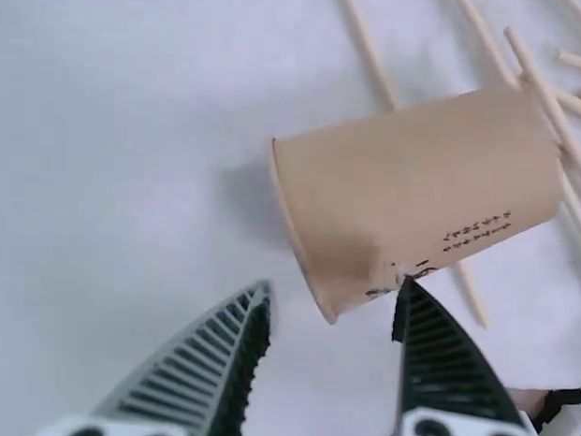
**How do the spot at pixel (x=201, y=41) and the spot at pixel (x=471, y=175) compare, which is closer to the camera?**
The spot at pixel (x=471, y=175).

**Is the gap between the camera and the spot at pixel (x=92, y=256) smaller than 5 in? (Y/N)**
N.

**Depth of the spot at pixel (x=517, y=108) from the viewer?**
5 in.

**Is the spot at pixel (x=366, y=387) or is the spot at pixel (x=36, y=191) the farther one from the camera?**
The spot at pixel (x=366, y=387).

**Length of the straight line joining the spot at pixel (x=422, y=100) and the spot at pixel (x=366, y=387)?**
6 in.

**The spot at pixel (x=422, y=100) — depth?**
7 in.

